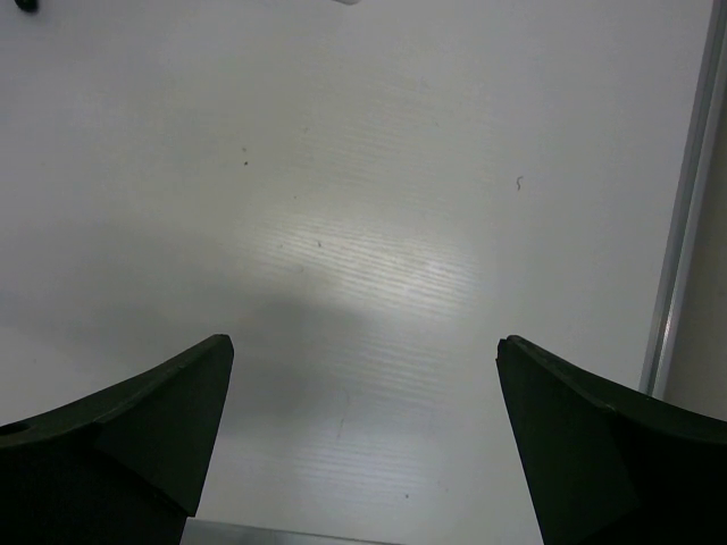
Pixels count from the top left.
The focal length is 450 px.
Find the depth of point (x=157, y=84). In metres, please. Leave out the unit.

0.28

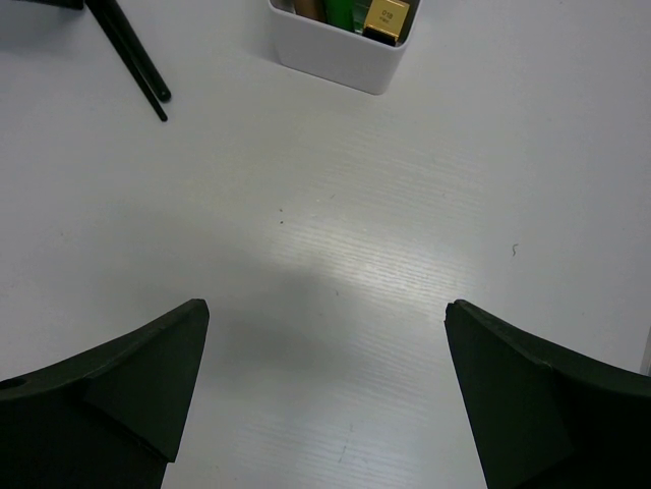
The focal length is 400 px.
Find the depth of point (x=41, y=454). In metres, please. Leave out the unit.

0.06

